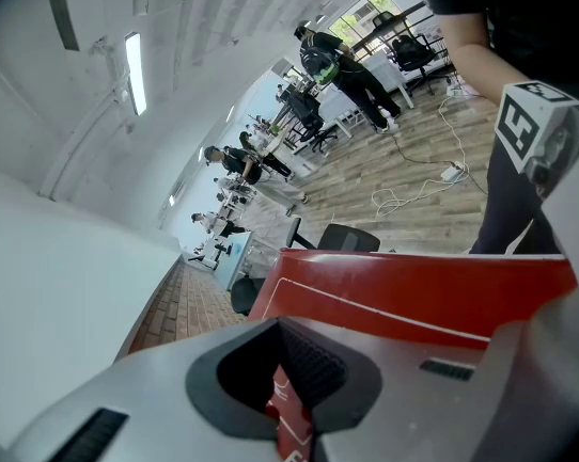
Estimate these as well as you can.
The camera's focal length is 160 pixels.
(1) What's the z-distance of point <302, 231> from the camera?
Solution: 244.8 centimeters
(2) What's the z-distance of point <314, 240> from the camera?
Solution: 218.1 centimeters
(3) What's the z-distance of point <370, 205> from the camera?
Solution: 178.3 centimeters
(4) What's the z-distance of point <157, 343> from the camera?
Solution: 37.9 centimeters
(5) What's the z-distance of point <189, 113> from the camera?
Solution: 204.5 centimeters
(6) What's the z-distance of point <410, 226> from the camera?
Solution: 133.6 centimeters
